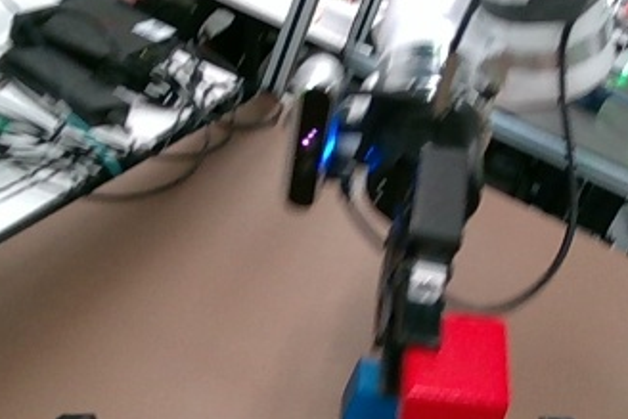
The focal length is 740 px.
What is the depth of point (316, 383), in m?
0.727
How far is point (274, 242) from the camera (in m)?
0.937
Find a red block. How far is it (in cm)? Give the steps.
Location: (458, 383)
Edge pixels: (403, 376), (508, 384)
Size in pixels = √((508 − 403)² + (384 − 376)²) = 105 px
True size ≈ 6.7 cm
Distance = focal length × true size ÷ size in pixels = 740 × 6.7 ÷ 105 = 47.2 cm
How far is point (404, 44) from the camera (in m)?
0.574
